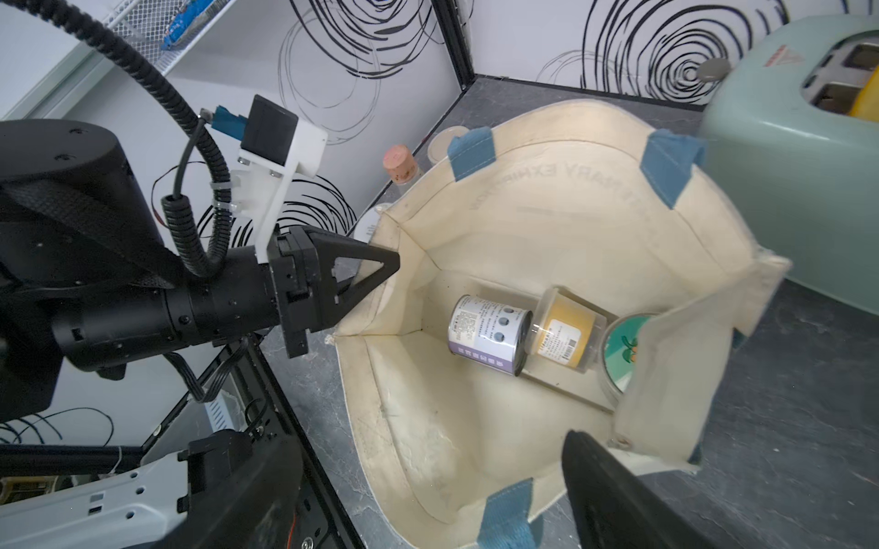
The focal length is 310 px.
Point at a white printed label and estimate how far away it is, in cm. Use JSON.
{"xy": [563, 336], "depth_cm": 31.5}
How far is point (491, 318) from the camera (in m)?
0.35
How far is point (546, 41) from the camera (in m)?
0.56
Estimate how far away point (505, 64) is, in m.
0.65
